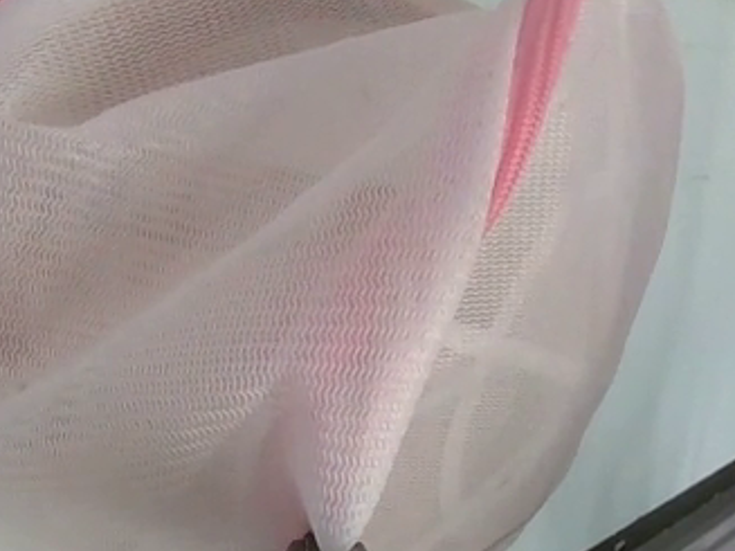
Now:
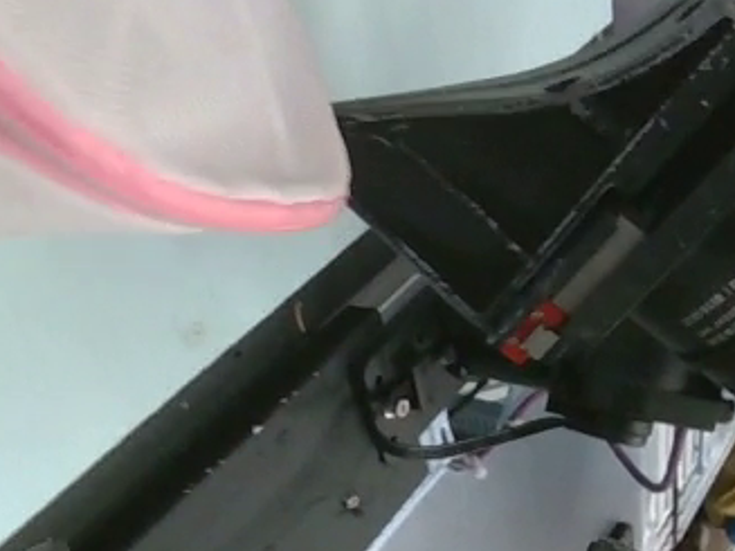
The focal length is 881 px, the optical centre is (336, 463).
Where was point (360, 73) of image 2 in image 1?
[603, 424]
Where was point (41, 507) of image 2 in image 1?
out of view
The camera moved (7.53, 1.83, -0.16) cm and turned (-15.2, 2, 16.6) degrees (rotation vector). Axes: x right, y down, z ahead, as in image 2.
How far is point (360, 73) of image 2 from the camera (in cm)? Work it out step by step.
In image 1: (603, 424)
Lens distortion: small
With the camera's turn undone = (603, 424) rotated by (15.2, -2, -16.6) degrees = (527, 110)
Parallax in x = 527 - 360 = 167 px
Pixels from centre = 527 - 336 = 191 px
Depth = (focal length · move right - pixels from centre · move ahead) / parallax = (881 · 7.53 - 191 · (-0.16)) / 167 = (6633.93 - (-30.56)) / 167 = 6664.49 / 167 = 39.9 cm
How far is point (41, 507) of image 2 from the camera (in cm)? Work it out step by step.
In image 1: out of view, so can't triangulate
Depth ≈ 31.9 cm
